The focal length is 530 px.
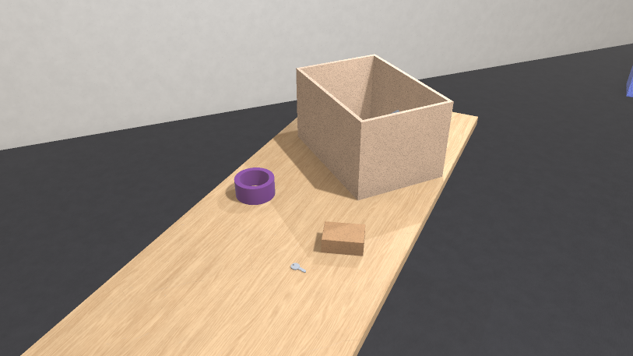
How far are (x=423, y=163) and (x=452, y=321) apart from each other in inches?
38.67

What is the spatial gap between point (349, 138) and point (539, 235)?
1638mm

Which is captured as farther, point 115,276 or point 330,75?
point 330,75

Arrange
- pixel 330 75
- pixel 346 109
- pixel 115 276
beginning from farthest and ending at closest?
pixel 330 75, pixel 346 109, pixel 115 276

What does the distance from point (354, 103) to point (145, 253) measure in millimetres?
799

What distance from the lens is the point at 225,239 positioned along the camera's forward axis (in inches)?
47.51

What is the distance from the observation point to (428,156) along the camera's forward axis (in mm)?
1367

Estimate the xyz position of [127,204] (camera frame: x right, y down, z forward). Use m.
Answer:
(-1.002, 0.140, 2.772)

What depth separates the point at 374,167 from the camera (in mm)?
1305

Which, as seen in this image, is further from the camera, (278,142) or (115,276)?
(278,142)

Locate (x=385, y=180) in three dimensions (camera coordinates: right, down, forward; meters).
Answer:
(0.174, 0.006, 1.341)

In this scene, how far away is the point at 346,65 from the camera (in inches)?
61.54

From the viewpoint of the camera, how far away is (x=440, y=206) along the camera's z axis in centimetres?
275.1

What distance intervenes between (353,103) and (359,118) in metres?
0.421

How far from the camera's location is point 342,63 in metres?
1.555

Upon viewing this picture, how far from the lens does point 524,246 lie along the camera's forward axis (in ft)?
8.130

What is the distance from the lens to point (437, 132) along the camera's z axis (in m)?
1.337

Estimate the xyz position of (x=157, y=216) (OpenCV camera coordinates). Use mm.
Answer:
(-814, 195, 2685)

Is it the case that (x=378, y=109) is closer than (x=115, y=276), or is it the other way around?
(x=115, y=276)

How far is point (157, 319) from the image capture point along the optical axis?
1005mm

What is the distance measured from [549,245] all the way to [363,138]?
64.19 inches

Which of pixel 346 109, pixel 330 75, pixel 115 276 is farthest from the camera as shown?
pixel 330 75

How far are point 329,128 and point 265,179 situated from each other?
214 millimetres
